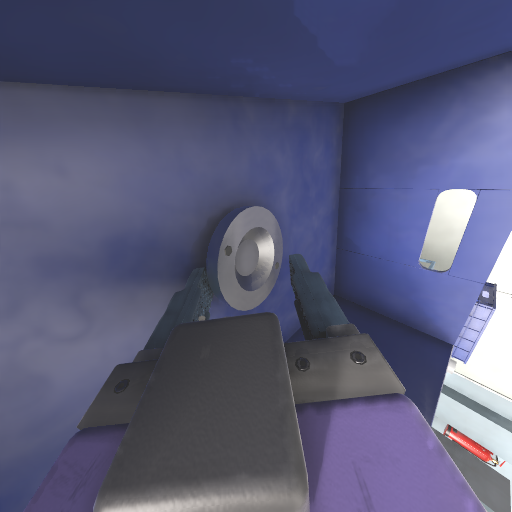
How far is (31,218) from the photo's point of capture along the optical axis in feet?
0.314

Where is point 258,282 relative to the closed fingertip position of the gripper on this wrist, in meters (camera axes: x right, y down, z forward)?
(0.008, 0.010, 0.032)

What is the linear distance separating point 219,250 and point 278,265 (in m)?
0.089

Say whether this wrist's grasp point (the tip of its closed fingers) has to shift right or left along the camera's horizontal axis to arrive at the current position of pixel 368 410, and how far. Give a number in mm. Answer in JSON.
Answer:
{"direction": "right", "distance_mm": 34}

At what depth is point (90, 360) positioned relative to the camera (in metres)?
0.129

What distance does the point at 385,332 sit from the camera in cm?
28.9

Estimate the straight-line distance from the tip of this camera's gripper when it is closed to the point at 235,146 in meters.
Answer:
0.108

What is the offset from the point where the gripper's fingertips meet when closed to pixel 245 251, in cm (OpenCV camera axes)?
(-0.4, -2.0, 2.1)

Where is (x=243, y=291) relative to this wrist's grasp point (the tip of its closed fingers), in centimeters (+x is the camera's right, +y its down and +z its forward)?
(-0.5, 1.5, 1.0)

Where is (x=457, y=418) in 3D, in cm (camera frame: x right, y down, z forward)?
(256.2, 206.6, 241.6)

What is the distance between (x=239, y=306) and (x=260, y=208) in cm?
8.8

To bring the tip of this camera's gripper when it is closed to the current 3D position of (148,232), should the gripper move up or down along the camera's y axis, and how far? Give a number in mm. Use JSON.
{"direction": "up", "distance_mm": 32}

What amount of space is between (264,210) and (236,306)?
8.9 centimetres

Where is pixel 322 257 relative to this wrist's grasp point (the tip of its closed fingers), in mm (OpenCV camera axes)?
(113, -14, 150)

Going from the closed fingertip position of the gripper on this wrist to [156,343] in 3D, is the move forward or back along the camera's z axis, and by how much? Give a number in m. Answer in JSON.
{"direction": "back", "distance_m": 0.068}

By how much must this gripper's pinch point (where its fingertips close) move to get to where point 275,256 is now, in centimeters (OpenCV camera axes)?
(2.6, -1.5, 4.5)

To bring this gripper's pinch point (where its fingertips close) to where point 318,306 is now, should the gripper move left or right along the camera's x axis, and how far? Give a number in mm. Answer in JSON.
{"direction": "right", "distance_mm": 37}

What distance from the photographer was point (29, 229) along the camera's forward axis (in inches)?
3.79

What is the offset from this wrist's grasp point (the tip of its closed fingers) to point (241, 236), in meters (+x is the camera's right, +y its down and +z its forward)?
(-0.006, -0.032, -0.003)

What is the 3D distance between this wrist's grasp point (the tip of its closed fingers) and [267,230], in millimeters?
51
